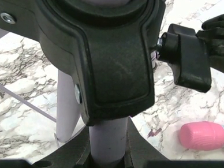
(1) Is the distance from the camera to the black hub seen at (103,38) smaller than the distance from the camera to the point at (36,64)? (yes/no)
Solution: yes
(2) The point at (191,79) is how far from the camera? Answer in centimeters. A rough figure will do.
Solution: 8 cm.
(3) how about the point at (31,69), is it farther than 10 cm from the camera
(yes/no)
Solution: yes
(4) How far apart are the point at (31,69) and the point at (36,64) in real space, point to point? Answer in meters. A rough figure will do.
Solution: Approximately 0.01 m.
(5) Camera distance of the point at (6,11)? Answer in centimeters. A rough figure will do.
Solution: Approximately 7 cm.
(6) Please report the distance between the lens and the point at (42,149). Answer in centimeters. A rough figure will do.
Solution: Depth: 30 cm.
